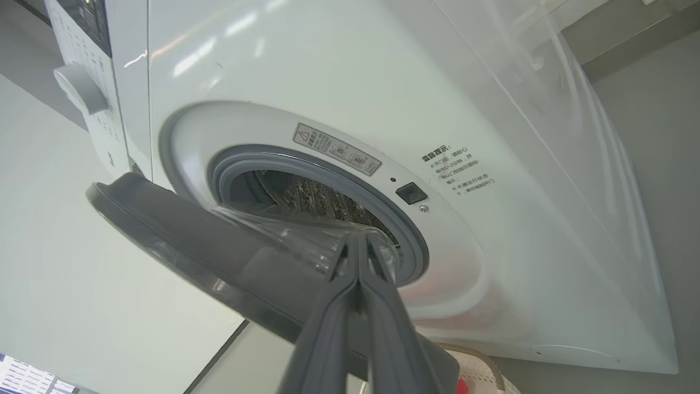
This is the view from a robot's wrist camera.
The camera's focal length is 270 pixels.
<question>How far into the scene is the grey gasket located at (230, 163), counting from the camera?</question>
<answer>Relative to the camera, the grey gasket located at (230, 163) sits at a depth of 301 millimeters.</answer>
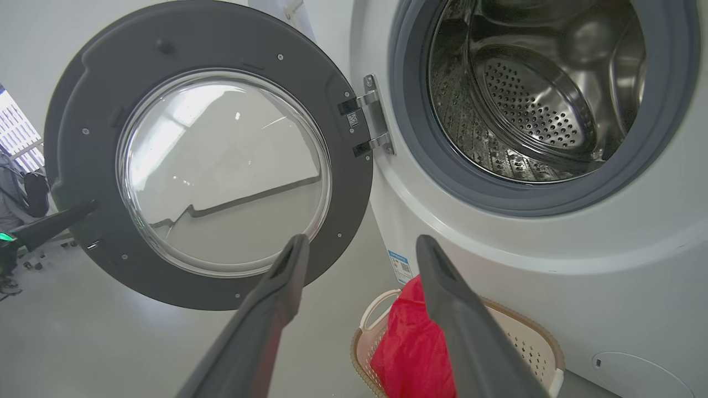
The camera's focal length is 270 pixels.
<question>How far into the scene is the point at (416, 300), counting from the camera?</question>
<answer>Relative to the camera, the point at (416, 300) sits at a depth of 469 millimeters.</answer>
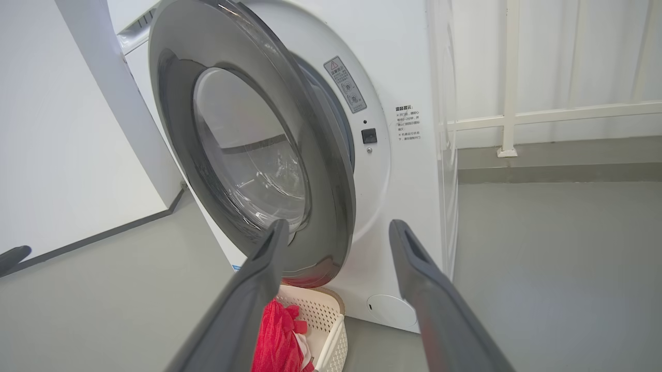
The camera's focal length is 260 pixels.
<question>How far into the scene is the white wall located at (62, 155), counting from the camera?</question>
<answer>Relative to the camera, the white wall located at (62, 155) sits at a depth of 1411 millimeters.</answer>
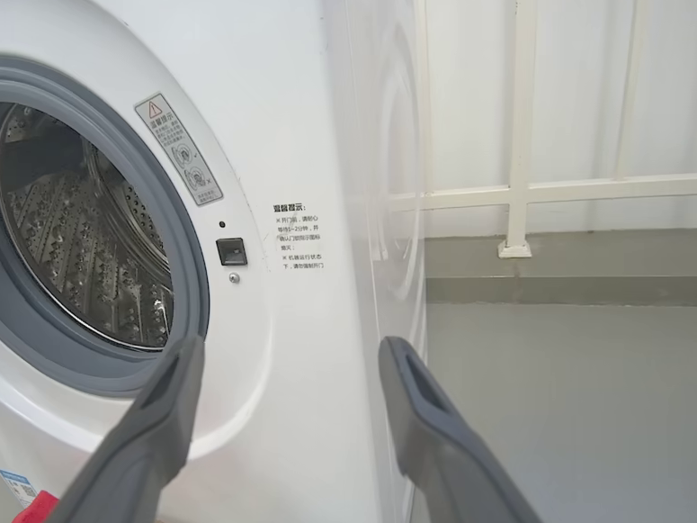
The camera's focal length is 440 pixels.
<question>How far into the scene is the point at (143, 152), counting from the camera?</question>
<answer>Relative to the camera, the point at (143, 152) sits at a depth of 305 millimeters.</answer>
